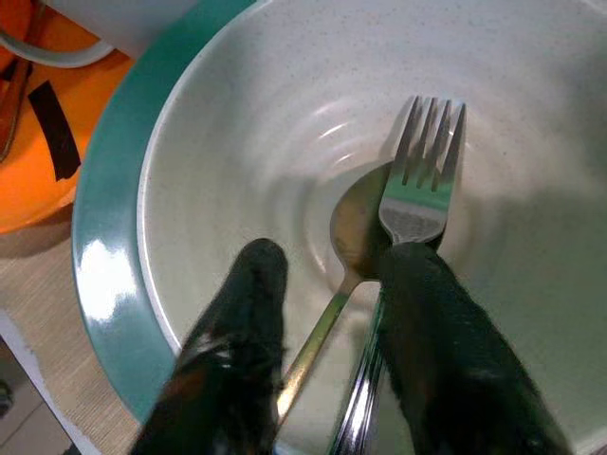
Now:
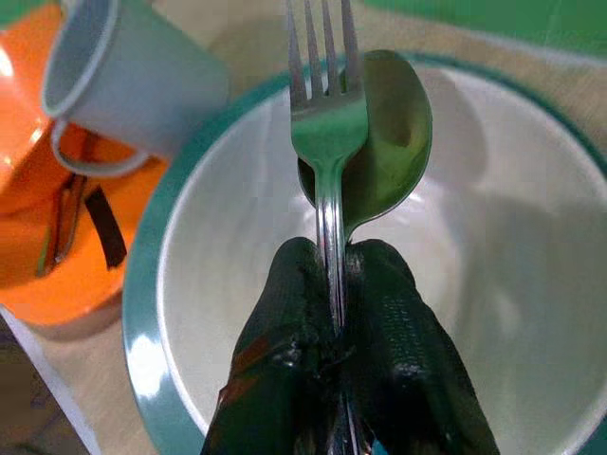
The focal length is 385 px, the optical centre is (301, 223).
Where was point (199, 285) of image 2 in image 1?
[170, 202]
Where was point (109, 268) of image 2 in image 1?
[58, 179]
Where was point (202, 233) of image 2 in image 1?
[178, 139]
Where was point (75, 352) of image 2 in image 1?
[14, 269]
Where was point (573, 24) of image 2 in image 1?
out of view
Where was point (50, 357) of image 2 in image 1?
out of view
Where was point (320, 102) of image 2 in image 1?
moved
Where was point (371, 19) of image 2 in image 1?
out of view
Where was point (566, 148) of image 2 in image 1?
out of view
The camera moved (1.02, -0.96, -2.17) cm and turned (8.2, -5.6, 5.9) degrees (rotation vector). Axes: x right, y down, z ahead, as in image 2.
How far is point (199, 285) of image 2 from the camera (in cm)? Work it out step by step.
Same point in image 1: (170, 202)
Lens distortion: small
Without the rotation = (170, 202) rotated by (-8.2, 5.6, -5.9) degrees = (212, 268)
Parallax in y = 268 - 285 = -17 px
Pixels from centre = 268 - 223 = 45 px
Depth = (focal length * move down - pixels from centre * move ahead) / parallax = (385 * (-0.96) - 45 * (-2.17)) / (-17) = (-369.6 - (-97.65)) / (-17) = -271.95 / (-17) = 16.0 cm
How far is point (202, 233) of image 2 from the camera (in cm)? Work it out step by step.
Same point in image 1: (178, 139)
Lens distortion: small
Without the rotation = (178, 139) rotated by (-8.2, 5.6, -5.9) degrees = (215, 207)
Parallax in y = 207 - 233 = -26 px
Pixels from centre = 207 - 223 = -16 px
Depth = (focal length * move down - pixels from centre * move ahead) / parallax = (385 * (-0.96) - (-16) * (-2.17)) / (-26) = (-369.6 - 34.72) / (-26) = -404.32 / (-26) = 15.6 cm
